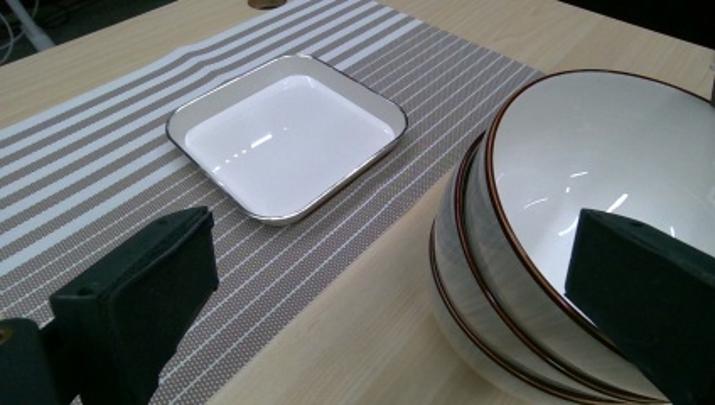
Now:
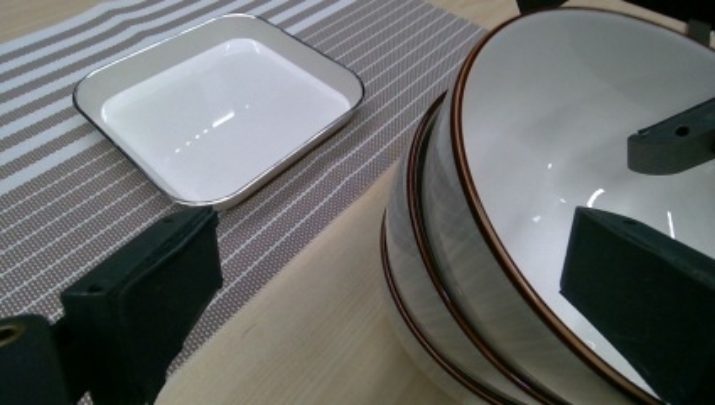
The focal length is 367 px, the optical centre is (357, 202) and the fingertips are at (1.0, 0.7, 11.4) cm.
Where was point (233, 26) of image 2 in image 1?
[290, 65]
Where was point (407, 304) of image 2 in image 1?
[452, 299]
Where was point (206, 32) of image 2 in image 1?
[268, 71]
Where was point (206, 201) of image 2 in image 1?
[276, 216]
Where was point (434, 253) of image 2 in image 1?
[475, 258]
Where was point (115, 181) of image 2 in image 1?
[199, 198]
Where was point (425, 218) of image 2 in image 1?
[468, 231]
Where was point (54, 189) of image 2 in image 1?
[152, 205]
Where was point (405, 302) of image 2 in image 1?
[451, 298]
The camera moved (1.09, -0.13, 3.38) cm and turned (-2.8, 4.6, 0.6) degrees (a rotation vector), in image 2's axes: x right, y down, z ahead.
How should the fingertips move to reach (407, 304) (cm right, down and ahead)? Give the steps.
In image 1: (452, 299)
Lens distortion: small
With the camera's turn undone = (452, 299) rotated by (2.8, -4.6, -0.6) degrees = (421, 278)
Parallax in y = 278 - 304 = -26 px
Pixels from centre = 278 - 202 = 76 px
Depth = (focal length * move down - pixels from centre * move ahead) / parallax = (367 * (-0.13) - 76 * 3.38) / (-26) = (-47.71 - 256.88) / (-26) = -304.59 / (-26) = 11.7 cm
Right of the camera = (x - centre x) * depth / focal length = (407 - 357) * 11.7 / 367 = 1.6 cm
Down from the camera = (y - centre y) * depth / focal length = (304 - 202) * 11.7 / 367 = 3.3 cm
From the fingertips = (right, down, depth) - fingertips = (1.6, 3.3, 11.7) - (1.0, 0.7, 11.4) = (0.6, 2.6, 0.3) cm
Is that point where the fingertips would close? no
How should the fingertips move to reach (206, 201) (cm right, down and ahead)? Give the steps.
In image 1: (276, 216)
Lens distortion: small
With the camera's turn undone = (276, 216) rotated by (2.8, -4.6, -0.6) degrees = (245, 199)
Parallax in x = 245 - 206 = 39 px
Pixels from centre = 245 - 357 = -112 px
Depth = (focal length * move right - pixels from centre * move ahead) / parallax = (367 * 1.09 - (-112) * 3.38) / 39 = (400.03 - (-378.56)) / 39 = 778.59 / 39 = 20.0 cm
Right of the camera = (x - centre x) * depth / focal length = (206 - 357) * 20.0 / 367 = -8.2 cm
Down from the camera = (y - centre y) * depth / focal length = (201 - 202) * 20.0 / 367 = -0.1 cm
From the fingertips = (right, down, depth) - fingertips = (-8.2, -0.1, 20.0) - (1.0, 0.7, 11.4) = (-9.2, -0.8, 8.6) cm
Is that point where the fingertips would close? no
